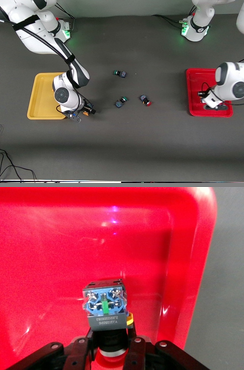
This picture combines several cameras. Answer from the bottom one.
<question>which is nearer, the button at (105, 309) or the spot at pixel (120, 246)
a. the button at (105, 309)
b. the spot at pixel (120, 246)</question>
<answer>a</answer>
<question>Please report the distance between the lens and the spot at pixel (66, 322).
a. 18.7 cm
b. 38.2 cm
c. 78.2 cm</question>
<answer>a</answer>
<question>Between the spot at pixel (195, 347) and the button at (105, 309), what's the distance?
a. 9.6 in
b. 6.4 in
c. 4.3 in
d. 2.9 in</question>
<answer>b</answer>
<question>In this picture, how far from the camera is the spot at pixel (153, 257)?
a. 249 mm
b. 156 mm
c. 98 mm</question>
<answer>b</answer>
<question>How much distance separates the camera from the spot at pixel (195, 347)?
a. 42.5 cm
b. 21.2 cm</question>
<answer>b</answer>
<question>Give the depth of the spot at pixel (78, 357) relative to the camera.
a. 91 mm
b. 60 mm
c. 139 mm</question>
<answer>a</answer>
